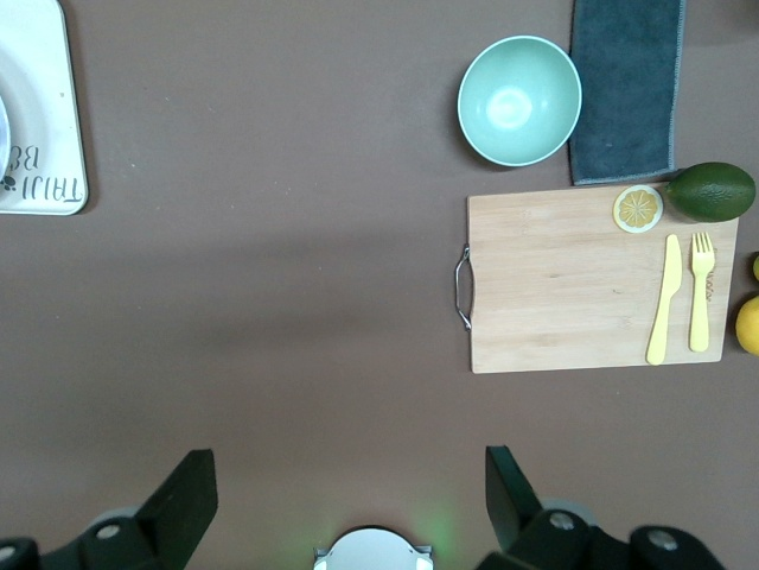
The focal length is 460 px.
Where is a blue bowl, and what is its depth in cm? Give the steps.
Position in the image: (520, 94)
Edge pixels: (520, 36), (520, 165)
Size in pixels = 165 - 36 = 129 px
Physical size ≈ 13.7 cm
Distance = focal length * physical size / size in pixels = 460 * 13.7 / 129 = 48.9 cm
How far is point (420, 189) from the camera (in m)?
0.573
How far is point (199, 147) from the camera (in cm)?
57.0
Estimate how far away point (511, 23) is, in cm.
52.3
